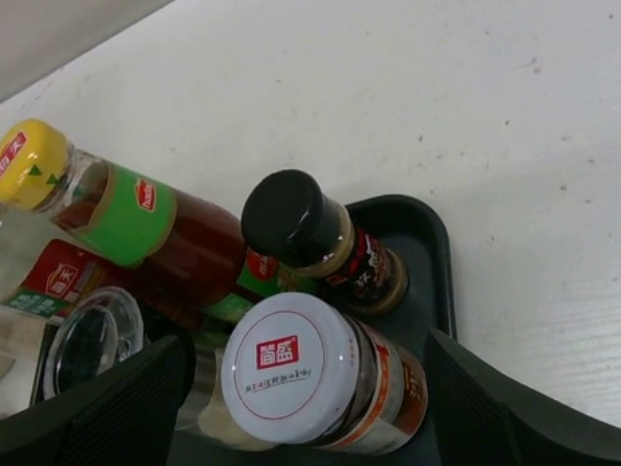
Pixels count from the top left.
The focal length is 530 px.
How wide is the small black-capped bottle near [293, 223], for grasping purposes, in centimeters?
About 3.6 cm
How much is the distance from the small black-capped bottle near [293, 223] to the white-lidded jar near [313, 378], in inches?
About 2.6 in
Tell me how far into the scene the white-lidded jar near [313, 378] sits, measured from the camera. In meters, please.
About 0.204 m
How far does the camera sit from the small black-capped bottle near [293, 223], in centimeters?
About 22.3 cm
